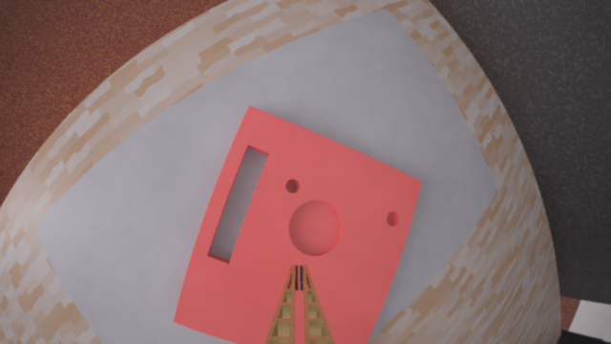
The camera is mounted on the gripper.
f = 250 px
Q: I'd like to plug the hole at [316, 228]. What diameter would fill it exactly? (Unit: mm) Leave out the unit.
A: 44
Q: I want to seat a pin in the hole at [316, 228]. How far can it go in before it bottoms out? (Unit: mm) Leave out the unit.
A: 6
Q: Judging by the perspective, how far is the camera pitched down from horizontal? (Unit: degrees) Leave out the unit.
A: 75
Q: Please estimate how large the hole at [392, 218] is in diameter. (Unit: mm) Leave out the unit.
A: 13
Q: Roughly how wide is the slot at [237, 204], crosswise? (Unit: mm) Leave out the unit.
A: 18
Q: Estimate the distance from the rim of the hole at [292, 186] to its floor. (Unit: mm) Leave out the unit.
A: 10
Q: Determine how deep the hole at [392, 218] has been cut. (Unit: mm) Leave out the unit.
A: 7
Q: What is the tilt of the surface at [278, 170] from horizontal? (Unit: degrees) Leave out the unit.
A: 0
